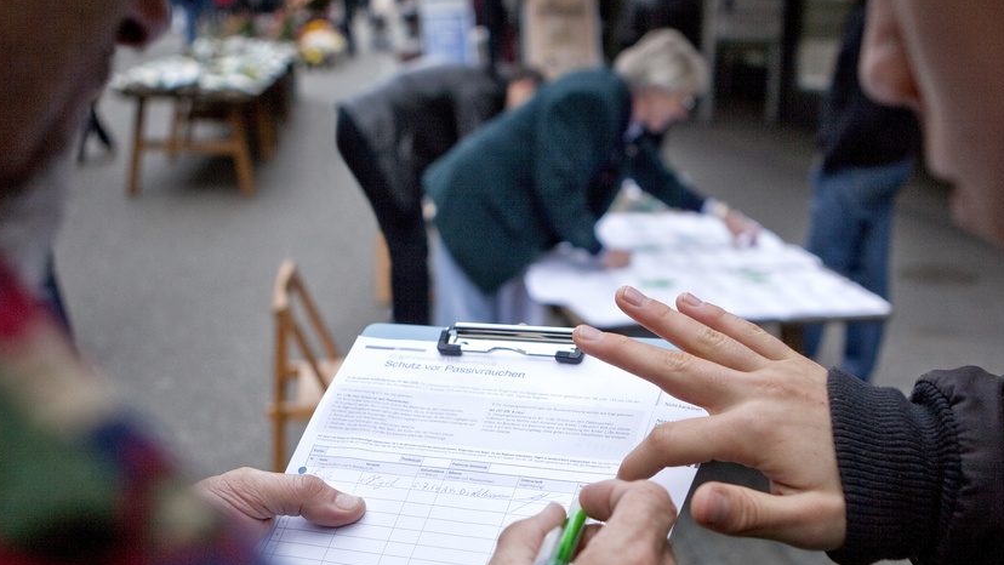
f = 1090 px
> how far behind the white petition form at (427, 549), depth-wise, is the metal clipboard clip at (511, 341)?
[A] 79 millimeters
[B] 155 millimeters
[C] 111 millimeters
[C]
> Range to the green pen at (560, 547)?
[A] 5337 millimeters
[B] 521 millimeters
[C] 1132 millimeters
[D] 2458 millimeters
[B]
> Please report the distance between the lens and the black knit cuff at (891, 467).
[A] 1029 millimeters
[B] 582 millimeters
[B]
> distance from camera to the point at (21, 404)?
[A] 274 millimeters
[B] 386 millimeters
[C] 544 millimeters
[A]
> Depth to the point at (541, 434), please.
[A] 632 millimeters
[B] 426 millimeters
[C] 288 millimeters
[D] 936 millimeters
[A]
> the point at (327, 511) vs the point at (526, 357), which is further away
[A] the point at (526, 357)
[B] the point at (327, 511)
[A]
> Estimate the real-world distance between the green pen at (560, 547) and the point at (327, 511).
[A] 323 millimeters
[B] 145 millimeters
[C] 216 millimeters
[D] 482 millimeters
[B]
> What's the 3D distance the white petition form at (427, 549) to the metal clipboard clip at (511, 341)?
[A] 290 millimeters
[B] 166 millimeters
[B]
